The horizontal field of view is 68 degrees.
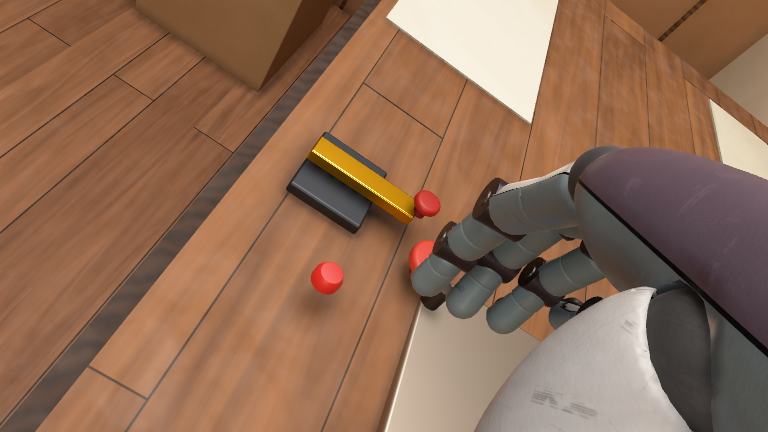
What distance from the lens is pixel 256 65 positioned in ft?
5.757

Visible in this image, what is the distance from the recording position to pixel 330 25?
2.233 metres

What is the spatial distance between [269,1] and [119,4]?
51.1 centimetres

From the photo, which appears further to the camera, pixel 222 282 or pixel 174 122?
pixel 174 122

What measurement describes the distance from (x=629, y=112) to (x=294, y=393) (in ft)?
2.855

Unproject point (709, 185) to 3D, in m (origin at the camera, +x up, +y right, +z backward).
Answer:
(0.005, 0.051, -0.089)

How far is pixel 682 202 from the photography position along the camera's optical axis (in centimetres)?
8.9

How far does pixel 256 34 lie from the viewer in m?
1.681

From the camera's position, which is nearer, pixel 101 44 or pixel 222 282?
pixel 222 282

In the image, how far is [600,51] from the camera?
1.142 m

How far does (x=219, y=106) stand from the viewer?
5.619 feet

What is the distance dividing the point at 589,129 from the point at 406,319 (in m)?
0.563

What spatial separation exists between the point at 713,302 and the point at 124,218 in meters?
1.456

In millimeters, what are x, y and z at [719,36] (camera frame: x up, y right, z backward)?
(626, 1170, -1971)

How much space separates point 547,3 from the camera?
113.0cm

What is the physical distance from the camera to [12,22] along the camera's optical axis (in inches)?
59.47

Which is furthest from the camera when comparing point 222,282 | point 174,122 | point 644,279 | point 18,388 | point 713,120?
point 174,122

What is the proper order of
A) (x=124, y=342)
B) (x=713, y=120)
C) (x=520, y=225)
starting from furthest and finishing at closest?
(x=713, y=120)
(x=124, y=342)
(x=520, y=225)

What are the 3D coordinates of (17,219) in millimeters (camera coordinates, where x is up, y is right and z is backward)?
(-8, -805, -1241)

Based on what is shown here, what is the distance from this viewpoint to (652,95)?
1.152 meters

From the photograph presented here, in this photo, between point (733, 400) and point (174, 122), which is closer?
point (733, 400)

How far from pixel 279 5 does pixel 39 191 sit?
0.790 metres

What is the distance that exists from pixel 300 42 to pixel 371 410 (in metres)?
1.749
